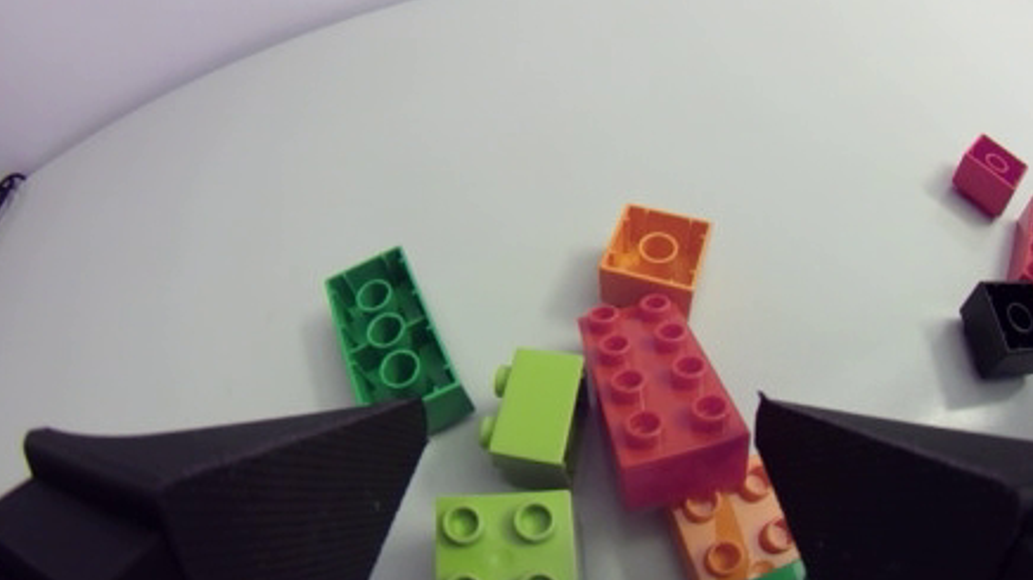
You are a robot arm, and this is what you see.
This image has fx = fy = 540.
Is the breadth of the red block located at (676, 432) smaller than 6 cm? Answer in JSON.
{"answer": true}
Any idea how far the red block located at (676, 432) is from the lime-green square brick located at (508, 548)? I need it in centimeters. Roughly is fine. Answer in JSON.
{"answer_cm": 5}
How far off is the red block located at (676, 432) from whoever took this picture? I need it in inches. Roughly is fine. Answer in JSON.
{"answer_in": 5}
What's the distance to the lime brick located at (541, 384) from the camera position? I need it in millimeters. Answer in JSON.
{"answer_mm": 140}
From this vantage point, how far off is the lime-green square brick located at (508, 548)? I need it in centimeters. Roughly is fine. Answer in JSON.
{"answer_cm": 11}
